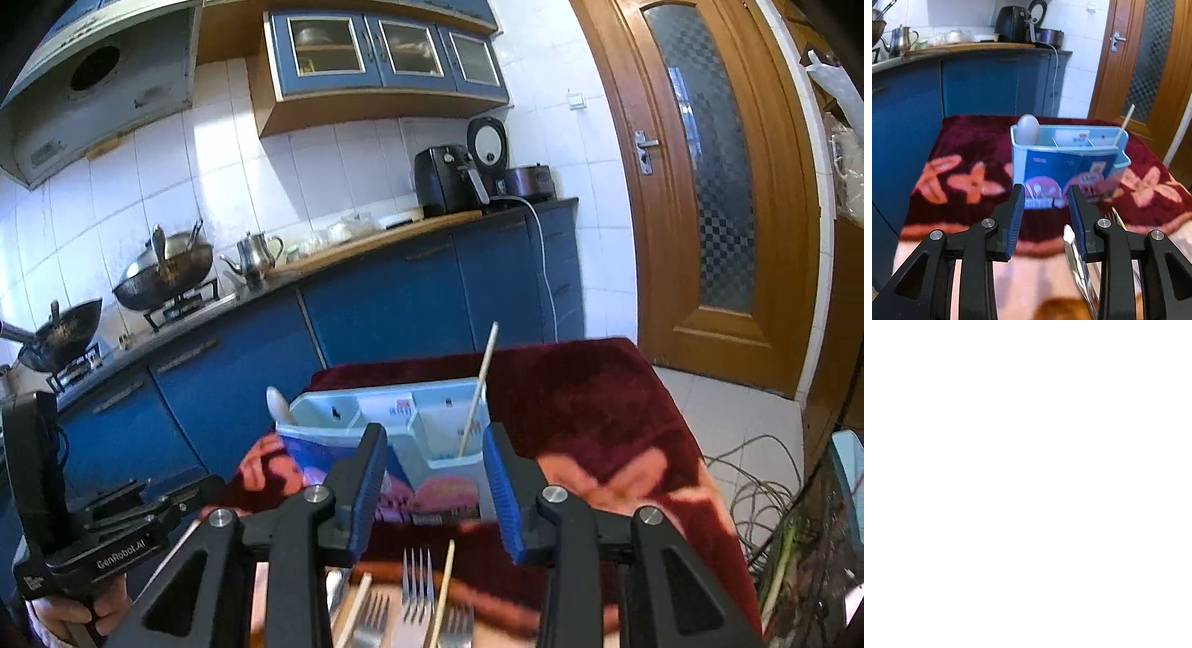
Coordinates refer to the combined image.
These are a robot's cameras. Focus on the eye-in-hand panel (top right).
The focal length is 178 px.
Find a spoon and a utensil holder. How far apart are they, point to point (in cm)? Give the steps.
Spoon: at (1027, 129), depth ≈ 19.8 cm
Utensil holder: at (1069, 159), depth ≈ 21.4 cm
Offset across the image ≈ 6.0 cm
Depth offset = 21.4 − 19.8 = 1.6 cm
Total distance = √(offset across the image² + depth offset²) = √(6.0² + 1.6²) = 6.2 cm
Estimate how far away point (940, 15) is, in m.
0.699
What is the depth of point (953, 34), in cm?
69.8
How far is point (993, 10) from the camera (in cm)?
103.8
